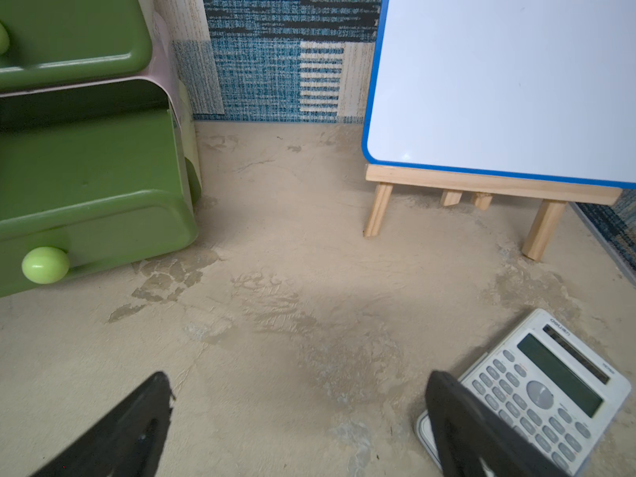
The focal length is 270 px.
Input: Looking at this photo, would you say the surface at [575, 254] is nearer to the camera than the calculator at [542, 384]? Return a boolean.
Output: false
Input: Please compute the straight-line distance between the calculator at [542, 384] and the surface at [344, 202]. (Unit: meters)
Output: around 0.25m
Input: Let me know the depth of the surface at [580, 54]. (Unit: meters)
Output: around 0.23m
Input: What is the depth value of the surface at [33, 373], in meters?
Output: around 0.22m
